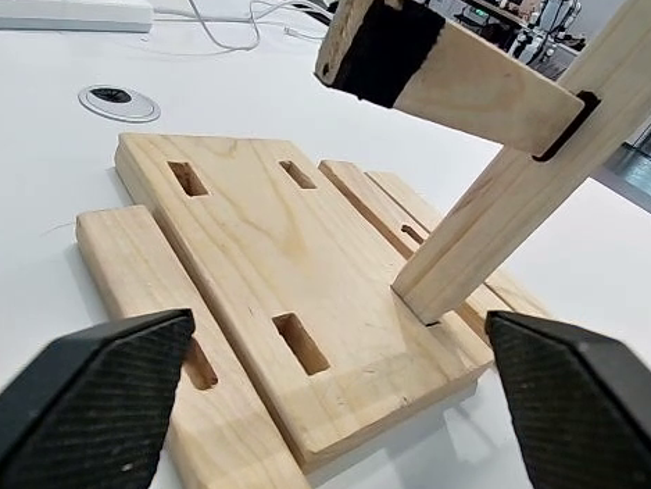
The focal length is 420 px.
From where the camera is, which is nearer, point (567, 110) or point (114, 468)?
point (114, 468)

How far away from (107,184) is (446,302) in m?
0.223

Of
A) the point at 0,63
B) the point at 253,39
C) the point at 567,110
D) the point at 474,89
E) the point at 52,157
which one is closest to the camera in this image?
the point at 474,89

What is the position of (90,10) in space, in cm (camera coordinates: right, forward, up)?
(-23.8, 46.7, 23.6)

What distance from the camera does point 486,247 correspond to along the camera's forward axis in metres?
0.202

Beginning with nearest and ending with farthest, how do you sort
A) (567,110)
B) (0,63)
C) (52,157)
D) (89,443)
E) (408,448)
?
(89,443) < (567,110) < (408,448) < (52,157) < (0,63)

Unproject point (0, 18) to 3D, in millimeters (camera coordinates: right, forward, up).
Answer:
(-291, 408, 200)

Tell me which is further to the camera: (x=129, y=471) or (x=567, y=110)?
(x=567, y=110)

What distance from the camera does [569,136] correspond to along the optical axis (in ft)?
0.572

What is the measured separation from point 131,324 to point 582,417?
0.253 ft

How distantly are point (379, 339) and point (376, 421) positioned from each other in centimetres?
4.6

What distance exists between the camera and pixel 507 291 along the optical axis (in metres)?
0.296

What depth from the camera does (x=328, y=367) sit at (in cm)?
18.7

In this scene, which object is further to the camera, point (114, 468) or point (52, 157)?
point (52, 157)

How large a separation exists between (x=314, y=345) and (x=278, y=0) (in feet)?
2.944

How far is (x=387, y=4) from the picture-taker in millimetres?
109

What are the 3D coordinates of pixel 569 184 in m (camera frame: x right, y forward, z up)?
(0.102, 0.179, 0.025)

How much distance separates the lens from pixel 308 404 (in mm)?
167

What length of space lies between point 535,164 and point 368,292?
0.104 metres

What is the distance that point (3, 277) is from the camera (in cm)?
20.0

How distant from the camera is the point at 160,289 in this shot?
0.641ft

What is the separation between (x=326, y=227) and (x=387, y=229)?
0.176 feet

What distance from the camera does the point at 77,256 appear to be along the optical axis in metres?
0.223
